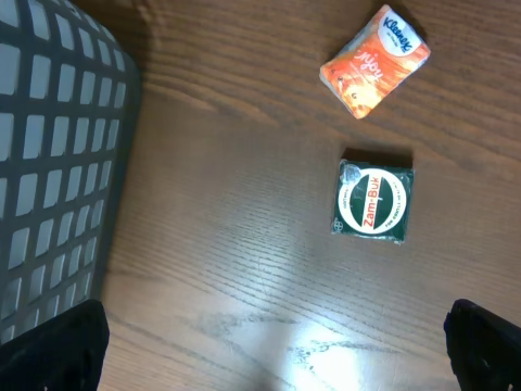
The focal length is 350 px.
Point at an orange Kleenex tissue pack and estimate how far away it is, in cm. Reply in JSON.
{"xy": [384, 54], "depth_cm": 27.1}
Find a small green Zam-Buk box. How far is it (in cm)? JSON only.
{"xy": [375, 186], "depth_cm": 29.4}
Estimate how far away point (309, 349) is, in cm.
35.1
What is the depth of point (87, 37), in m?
0.24
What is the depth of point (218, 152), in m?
0.34
